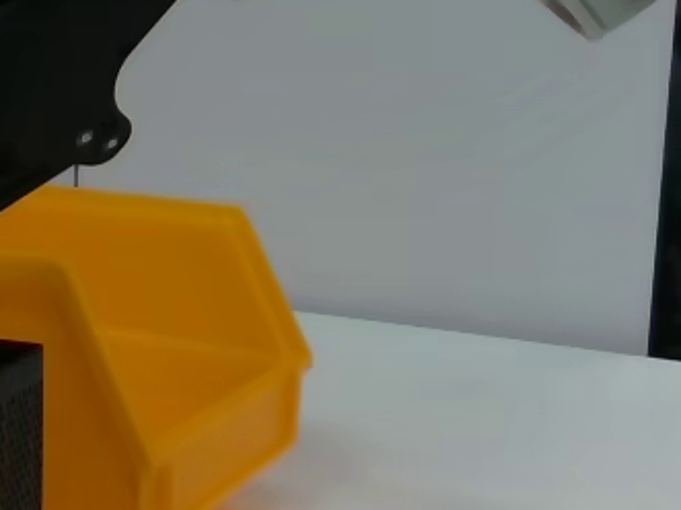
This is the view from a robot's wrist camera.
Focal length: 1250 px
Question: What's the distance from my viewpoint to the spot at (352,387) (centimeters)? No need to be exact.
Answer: 68 cm or so.

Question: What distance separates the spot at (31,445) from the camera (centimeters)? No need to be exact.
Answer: The spot at (31,445) sits about 33 cm away.

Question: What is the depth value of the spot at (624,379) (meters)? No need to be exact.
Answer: It's 0.73 m away.

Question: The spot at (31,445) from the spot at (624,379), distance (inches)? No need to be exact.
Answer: I get 18 in.

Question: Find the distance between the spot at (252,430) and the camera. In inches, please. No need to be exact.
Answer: About 19 in from the camera.

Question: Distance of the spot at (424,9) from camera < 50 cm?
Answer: no

